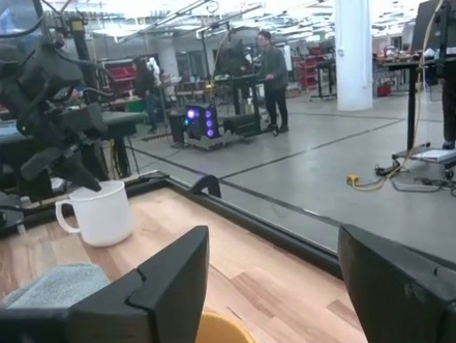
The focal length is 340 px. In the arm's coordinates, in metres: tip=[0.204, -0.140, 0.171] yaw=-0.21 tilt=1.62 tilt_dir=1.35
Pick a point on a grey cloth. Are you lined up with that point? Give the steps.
Grey cloth: pixel (69, 282)
Going straight down, the gripper lands: below the image
Error right in the image ≈ -0.230 m
Error up in the image ≈ 0.250 m
Image right, in the arm's axes = (cos(yaw), sin(yaw)) = (cos(-0.21), sin(-0.21)) = (0.978, -0.208)
Image up, in the arm's axes = (-sin(yaw), cos(yaw)) = (0.208, 0.978)
Move = error right · image right + error up · image up = -0.230 · (0.978, -0.208) + 0.250 · (0.208, 0.978) = (-0.173, 0.292) m
Target = tip + move = (0.204, -0.140) + (-0.173, 0.292) = (0.031, 0.152) m
Length of the move = √((-0.173)² + 0.292²) = 0.339 m
Lined up (within 0.02 m)? 0.339 ≥ 0.02, so no
